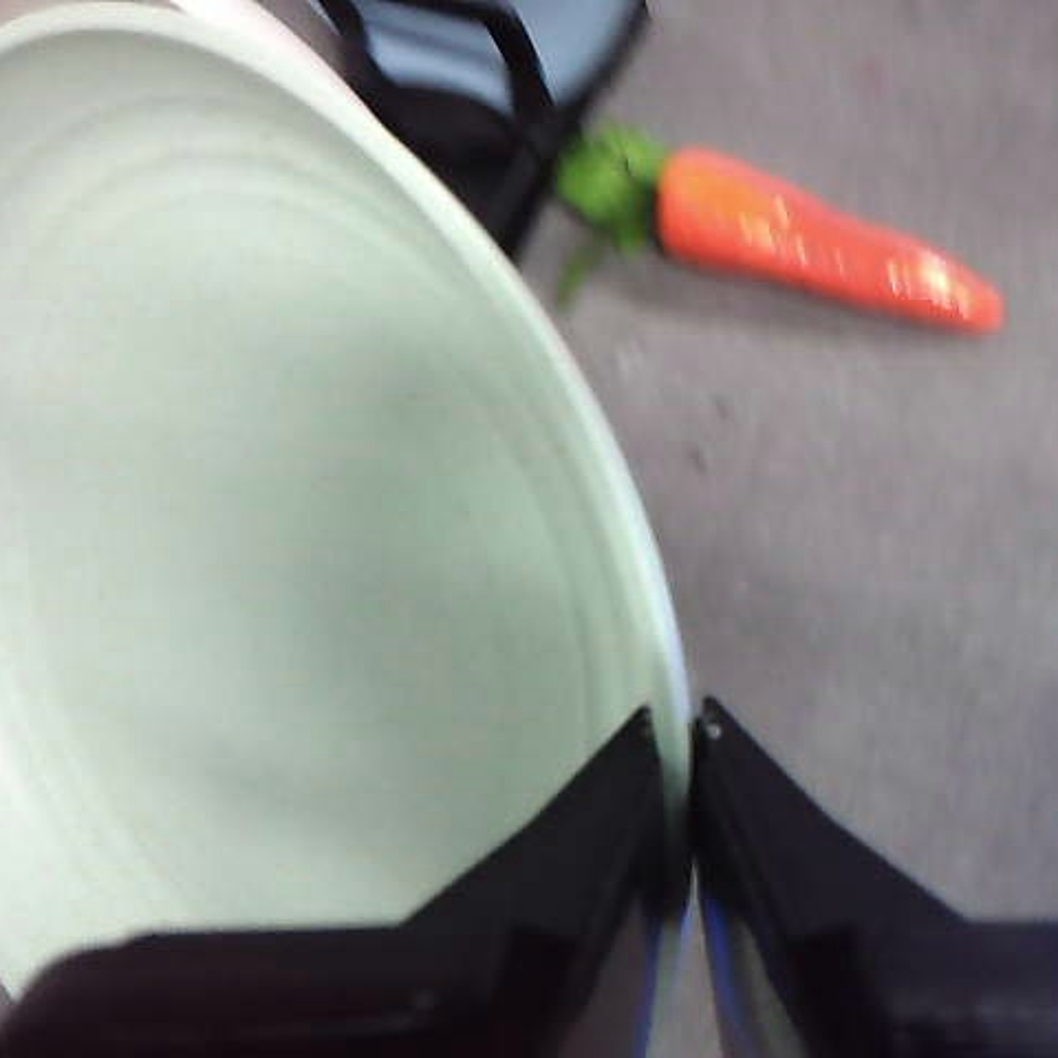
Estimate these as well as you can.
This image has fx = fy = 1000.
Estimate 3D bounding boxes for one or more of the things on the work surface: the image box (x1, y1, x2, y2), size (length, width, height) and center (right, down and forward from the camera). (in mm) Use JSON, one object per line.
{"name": "orange toy carrot", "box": [555, 128, 1003, 333], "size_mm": [192, 44, 37], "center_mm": [96, -118, 401]}

